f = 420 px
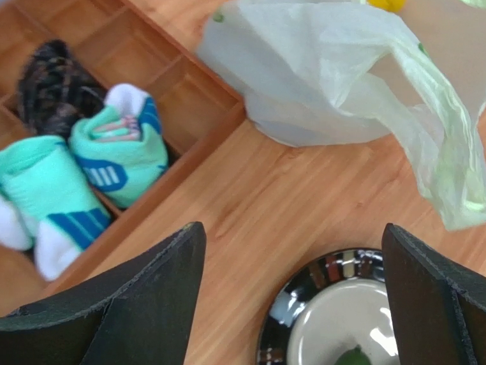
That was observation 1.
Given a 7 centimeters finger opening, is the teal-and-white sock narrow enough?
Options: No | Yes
No
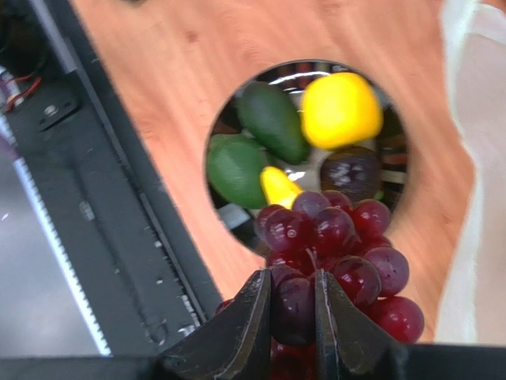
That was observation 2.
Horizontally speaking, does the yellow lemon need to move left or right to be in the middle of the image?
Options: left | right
left
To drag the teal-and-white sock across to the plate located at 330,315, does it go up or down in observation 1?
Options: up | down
down
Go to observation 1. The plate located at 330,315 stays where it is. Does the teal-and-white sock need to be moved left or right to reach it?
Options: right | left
right
